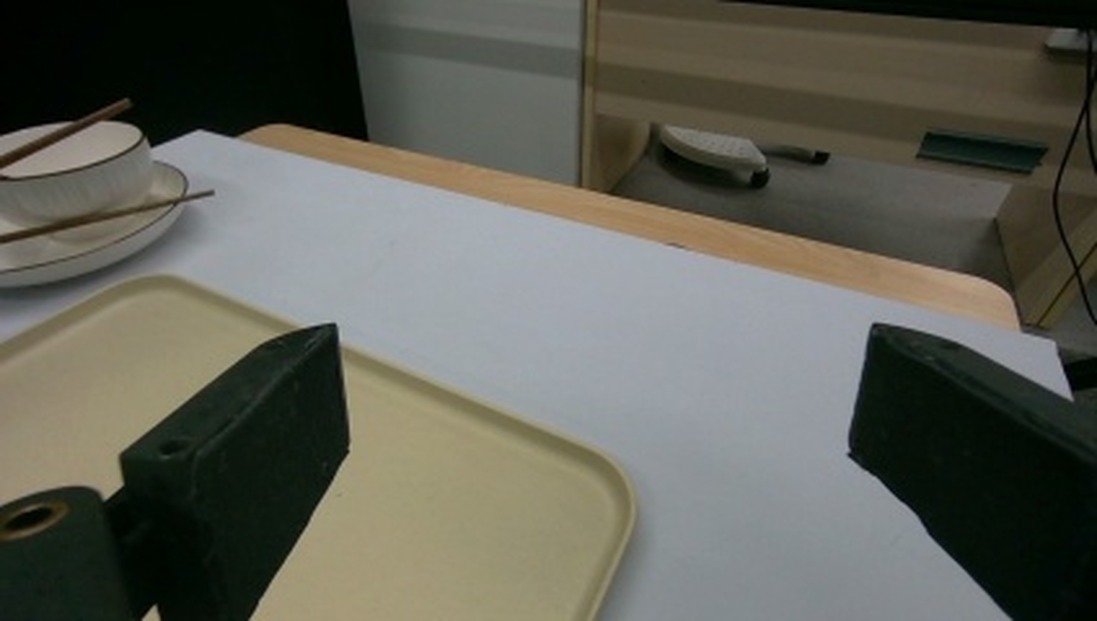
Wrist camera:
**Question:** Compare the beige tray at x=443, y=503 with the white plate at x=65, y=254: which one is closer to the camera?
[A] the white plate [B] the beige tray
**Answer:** B

